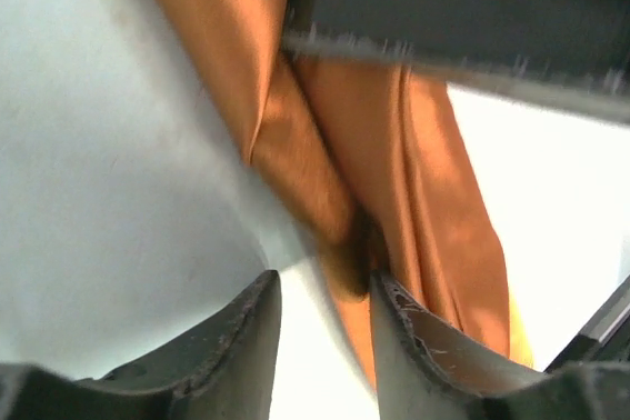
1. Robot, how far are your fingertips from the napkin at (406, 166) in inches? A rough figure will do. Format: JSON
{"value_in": 2}
